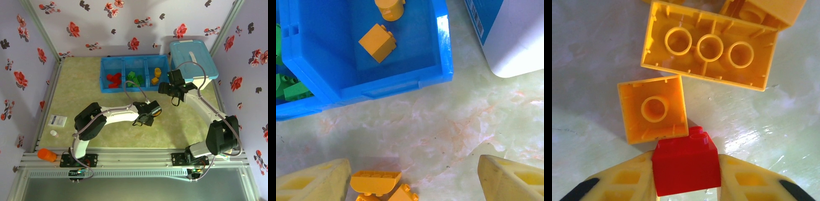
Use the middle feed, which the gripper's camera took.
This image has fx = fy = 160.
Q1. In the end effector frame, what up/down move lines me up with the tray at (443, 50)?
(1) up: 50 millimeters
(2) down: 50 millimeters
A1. (1) up: 50 millimeters

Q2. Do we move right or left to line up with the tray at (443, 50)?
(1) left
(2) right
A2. (2) right

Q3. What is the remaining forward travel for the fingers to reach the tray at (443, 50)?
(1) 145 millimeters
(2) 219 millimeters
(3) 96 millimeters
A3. (3) 96 millimeters

